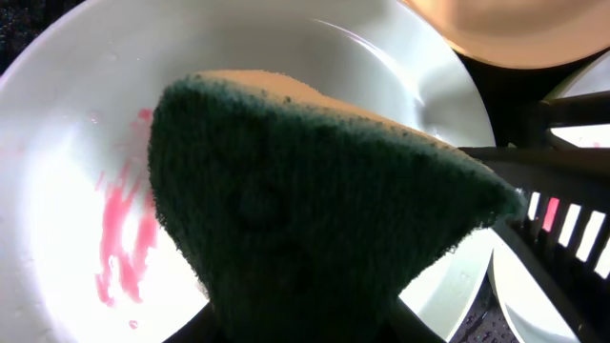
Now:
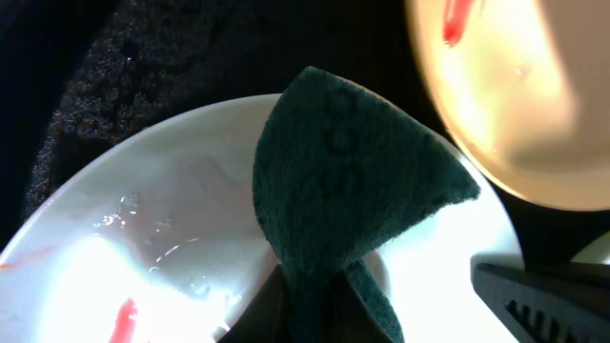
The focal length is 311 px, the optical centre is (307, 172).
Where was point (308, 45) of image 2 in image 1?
out of view
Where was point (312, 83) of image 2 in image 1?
moved
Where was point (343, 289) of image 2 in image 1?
on the gripper
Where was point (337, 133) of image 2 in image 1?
moved
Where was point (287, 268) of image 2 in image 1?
on the gripper
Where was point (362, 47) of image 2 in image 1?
out of view
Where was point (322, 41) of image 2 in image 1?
out of view
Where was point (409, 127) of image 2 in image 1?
moved
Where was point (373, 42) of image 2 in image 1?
out of view
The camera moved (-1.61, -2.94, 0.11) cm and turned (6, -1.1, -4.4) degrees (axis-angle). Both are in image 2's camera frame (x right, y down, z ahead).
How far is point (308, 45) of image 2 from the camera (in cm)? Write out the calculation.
In image 1: out of view, so can't triangulate
Estimated depth ≈ 10.8 cm
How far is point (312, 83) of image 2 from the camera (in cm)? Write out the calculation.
In image 1: it moved, so can't triangulate
Estimated depth ≈ 8.1 cm
